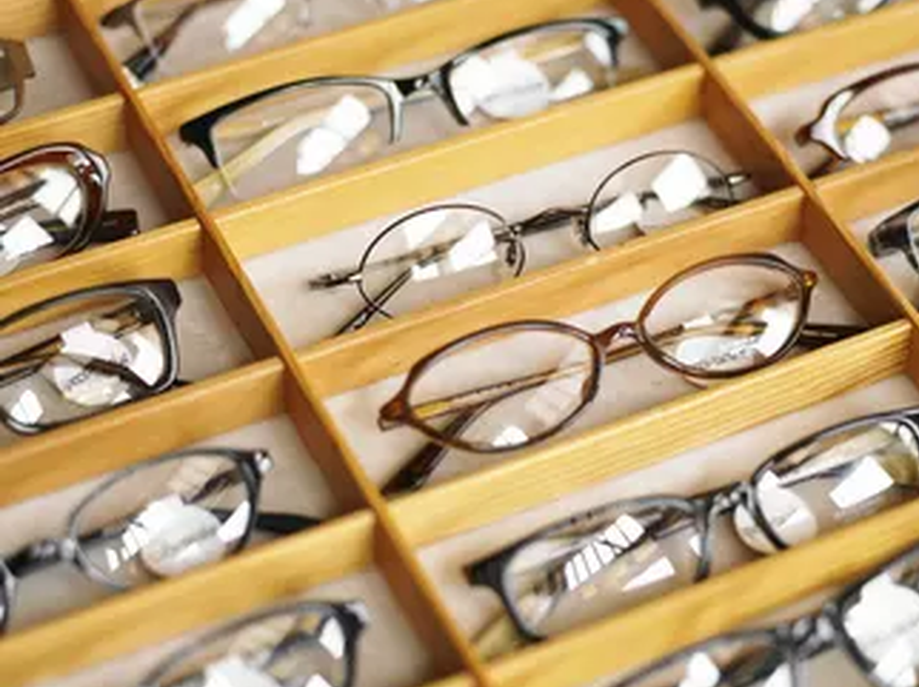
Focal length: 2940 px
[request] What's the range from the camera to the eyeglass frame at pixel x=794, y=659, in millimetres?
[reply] ~738 mm
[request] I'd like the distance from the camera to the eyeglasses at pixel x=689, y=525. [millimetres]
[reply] ~765 mm
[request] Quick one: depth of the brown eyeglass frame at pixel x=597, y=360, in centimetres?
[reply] ~79.6 cm
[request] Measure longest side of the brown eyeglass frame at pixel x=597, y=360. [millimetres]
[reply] ~120 mm
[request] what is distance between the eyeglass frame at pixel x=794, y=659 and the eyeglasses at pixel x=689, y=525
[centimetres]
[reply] ~4.9 cm
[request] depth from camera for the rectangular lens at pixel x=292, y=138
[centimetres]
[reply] ~85.2 cm
